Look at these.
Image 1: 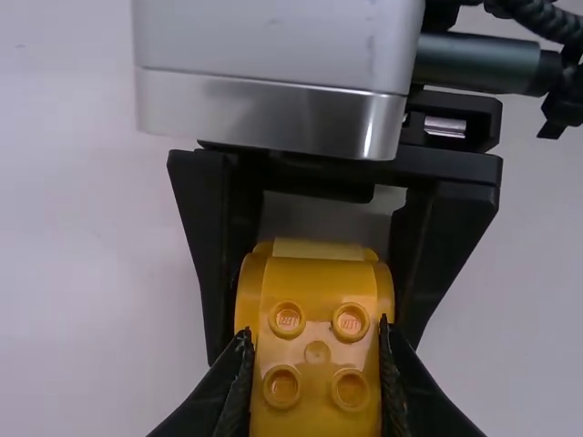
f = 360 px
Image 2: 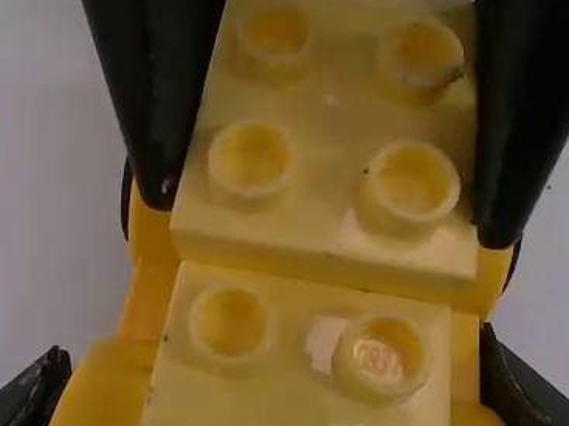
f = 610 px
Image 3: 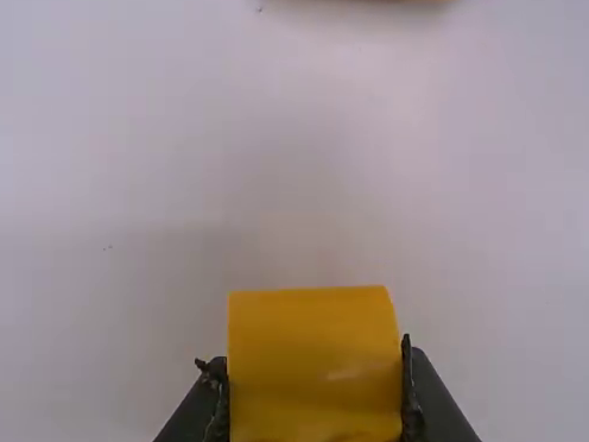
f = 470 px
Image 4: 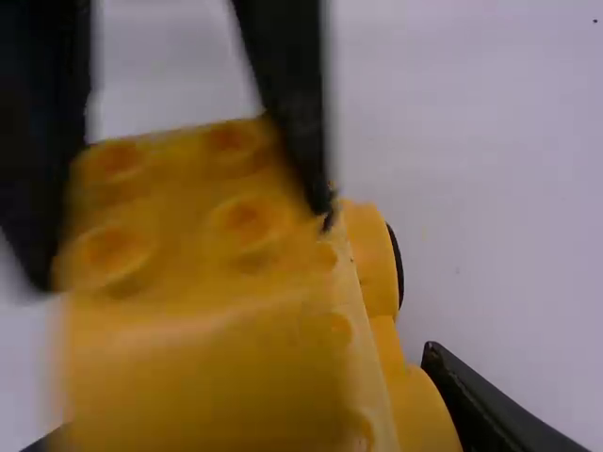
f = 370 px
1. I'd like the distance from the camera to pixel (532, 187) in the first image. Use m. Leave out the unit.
0.185
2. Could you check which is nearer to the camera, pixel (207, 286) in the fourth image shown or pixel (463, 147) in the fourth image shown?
pixel (207, 286) in the fourth image shown
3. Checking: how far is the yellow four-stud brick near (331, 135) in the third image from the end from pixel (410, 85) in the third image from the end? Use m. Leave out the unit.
0.011
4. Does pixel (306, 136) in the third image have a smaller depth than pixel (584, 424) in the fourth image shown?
No
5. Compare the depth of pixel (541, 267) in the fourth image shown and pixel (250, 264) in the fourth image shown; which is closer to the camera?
pixel (250, 264) in the fourth image shown
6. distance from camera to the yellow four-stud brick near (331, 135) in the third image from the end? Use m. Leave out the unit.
0.069
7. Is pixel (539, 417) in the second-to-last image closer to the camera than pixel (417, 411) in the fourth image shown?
No
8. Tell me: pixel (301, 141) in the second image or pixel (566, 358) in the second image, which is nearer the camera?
pixel (301, 141) in the second image
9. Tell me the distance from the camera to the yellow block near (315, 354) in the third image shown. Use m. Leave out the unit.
0.082
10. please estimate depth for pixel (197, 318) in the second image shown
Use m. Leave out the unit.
0.064
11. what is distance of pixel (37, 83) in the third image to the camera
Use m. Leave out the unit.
0.122
